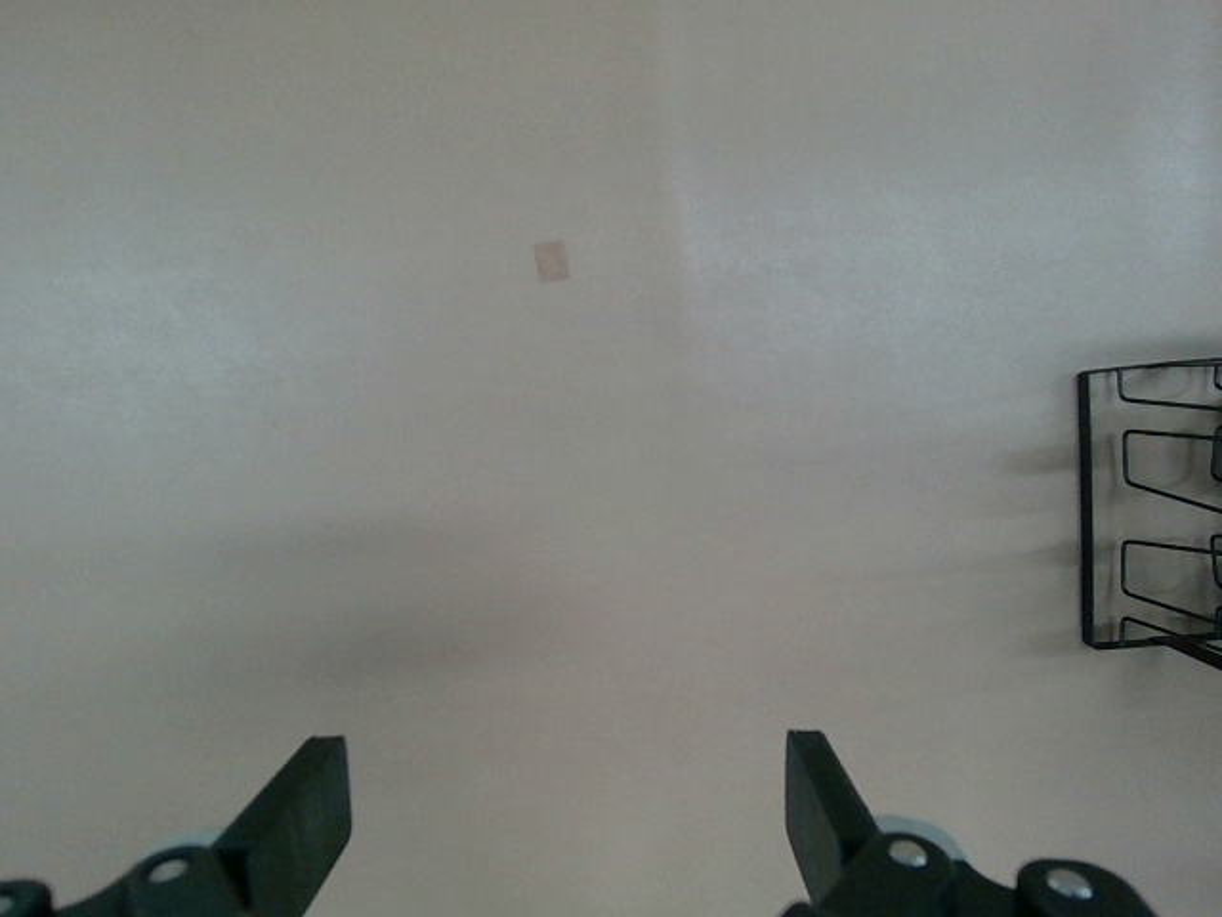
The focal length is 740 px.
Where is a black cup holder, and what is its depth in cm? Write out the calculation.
Location: (1152, 505)
Edge pixels: (1149, 363), (1149, 646)
Apparent size = 646 - 363 = 283 px
Actual size ≈ 22.7 cm
Distance from the camera = focal length · actual size / apparent size = 740 · 22.7 / 283 = 59.4 cm
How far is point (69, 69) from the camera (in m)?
0.551
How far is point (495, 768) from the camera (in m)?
0.611
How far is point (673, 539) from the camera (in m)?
0.591
